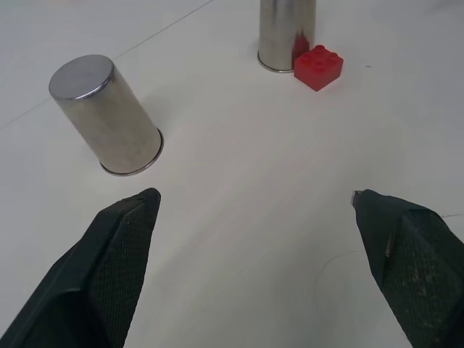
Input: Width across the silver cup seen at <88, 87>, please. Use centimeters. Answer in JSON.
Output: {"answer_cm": 4.7}
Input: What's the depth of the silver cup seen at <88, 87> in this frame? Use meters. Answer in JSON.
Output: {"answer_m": 0.187}
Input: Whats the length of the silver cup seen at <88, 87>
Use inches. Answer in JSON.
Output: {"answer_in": 3.8}
